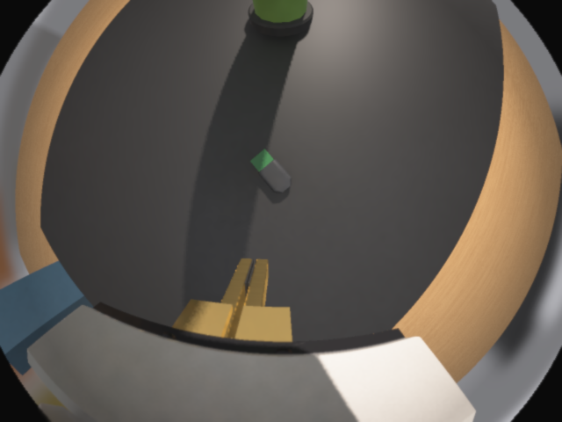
> What is the distance between the camera and the point at (x=140, y=293)? Measure in millimeters. Roughly is fine.
About 254mm
> The point at (x=242, y=204): less than 100mm from camera? Reply YES or NO.
NO
> How far is the plug seen at (x=271, y=172) to the point at (x=460, y=127)? Measure in millimeters. Roughly is fine.
About 310mm
> Depth of the plug seen at (x=271, y=172) from the viewer? Measure in millimeters. Roughly is fine.
About 205mm
> What depth does the camera see the point at (x=359, y=178) at? Measure in millimeters. Roughly is fine.
About 214mm
> What is the depth value of the point at (x=460, y=127)? Measure in millimeters. Roughly is fine.
About 192mm
